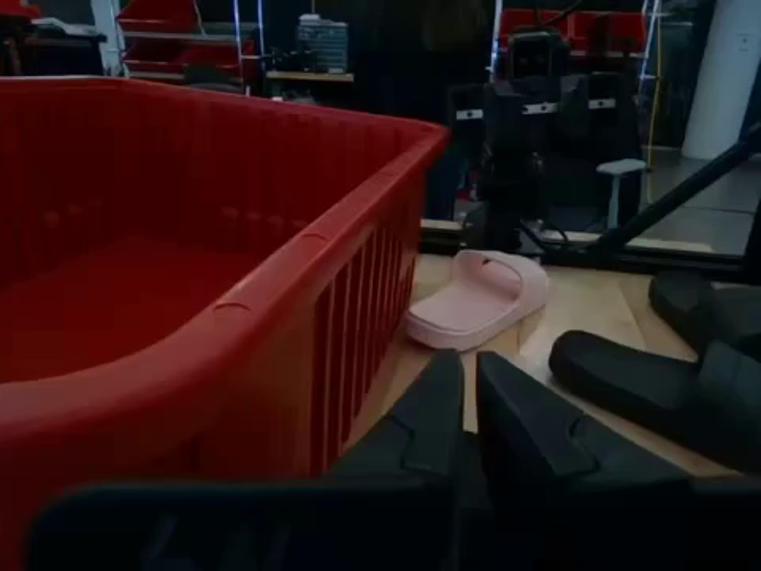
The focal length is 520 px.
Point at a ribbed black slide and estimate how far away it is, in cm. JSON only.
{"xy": [715, 403], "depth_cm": 37.3}
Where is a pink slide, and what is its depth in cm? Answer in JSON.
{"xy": [493, 292], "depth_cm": 59.6}
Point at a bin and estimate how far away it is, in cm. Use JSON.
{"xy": [167, 229], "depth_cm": 63.7}
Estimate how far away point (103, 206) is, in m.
0.564
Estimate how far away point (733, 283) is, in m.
0.725
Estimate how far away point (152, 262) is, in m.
0.570
